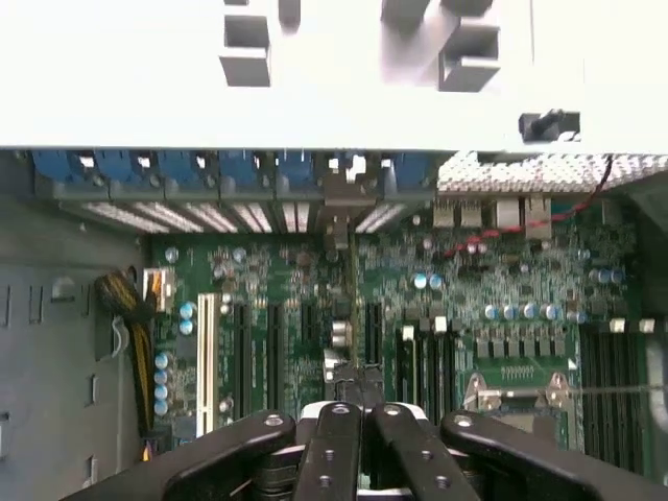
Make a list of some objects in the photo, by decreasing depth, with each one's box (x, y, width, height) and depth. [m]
red wire: [445, 154, 169, 103], 0.267 m
green circuit board: [151, 208, 489, 248], 0.266 m
black cable bundle: [94, 270, 66, 166], 0.186 m

